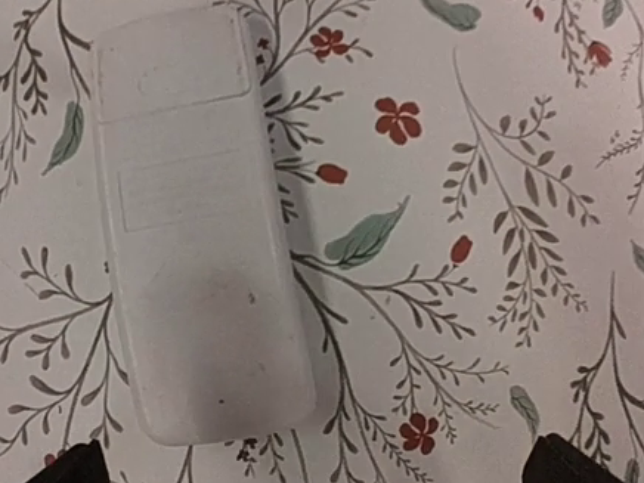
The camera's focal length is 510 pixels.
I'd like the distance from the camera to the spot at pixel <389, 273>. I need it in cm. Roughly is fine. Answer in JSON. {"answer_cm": 16}
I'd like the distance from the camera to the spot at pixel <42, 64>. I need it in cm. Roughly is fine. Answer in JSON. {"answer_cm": 16}
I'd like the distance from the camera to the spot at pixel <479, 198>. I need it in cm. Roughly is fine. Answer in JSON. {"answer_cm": 16}
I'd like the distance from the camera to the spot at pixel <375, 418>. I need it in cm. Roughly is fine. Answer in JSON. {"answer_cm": 16}
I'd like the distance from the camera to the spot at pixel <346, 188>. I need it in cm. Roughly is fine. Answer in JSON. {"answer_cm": 16}
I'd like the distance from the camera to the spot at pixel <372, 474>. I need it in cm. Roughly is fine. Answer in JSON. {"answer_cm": 16}
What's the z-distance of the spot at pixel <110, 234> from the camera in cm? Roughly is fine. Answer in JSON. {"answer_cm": 14}
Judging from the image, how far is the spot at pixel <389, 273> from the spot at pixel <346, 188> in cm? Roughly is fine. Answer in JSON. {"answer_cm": 3}
